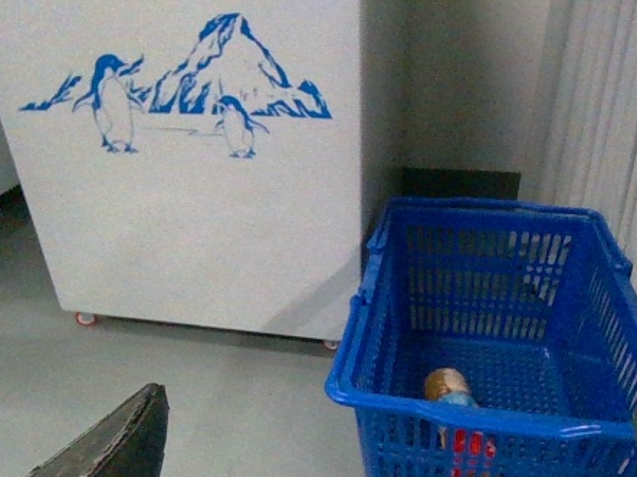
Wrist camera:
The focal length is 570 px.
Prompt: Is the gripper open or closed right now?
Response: I can't tell, because only a dark shape at the lower left edge might be part of the gripper.

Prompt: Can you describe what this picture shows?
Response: A blue plastic crate with a small tan, light blue and red item inside stands on a grey floor beside a large white unit on wheels decorated with blue penguins and an icy mountain, with a dark object poking in at the lower left.

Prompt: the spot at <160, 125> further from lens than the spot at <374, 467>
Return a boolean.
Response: True

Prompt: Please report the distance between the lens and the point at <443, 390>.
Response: 75.0 centimeters.

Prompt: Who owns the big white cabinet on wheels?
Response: I can't tell from the photo who owns it.

